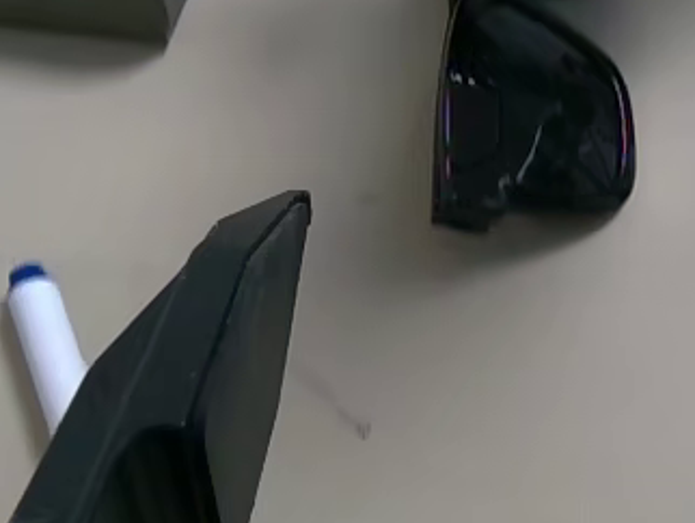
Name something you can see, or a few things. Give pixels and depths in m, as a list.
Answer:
- sunglasses (516, 81): 0.206 m

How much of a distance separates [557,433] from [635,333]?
1.22 inches

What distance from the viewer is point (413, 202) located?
211 mm

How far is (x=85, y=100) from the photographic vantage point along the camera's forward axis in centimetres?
22.9

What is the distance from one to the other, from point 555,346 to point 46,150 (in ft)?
0.44

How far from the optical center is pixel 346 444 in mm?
182

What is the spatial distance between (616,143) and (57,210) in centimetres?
13.8

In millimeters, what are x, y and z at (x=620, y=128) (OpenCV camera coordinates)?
(71, -34, 212)

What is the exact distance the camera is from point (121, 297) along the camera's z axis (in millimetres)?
200

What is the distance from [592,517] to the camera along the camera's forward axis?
172mm

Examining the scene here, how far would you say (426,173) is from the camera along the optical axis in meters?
0.21

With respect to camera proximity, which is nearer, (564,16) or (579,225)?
(579,225)

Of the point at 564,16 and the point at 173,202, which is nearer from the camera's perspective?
the point at 173,202

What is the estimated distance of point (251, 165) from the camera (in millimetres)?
217

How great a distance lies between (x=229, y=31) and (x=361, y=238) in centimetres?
7.7

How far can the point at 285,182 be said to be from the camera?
0.21m

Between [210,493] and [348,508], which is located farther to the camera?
[348,508]

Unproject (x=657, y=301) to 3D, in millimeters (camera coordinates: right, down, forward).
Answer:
(73, 10, 195)
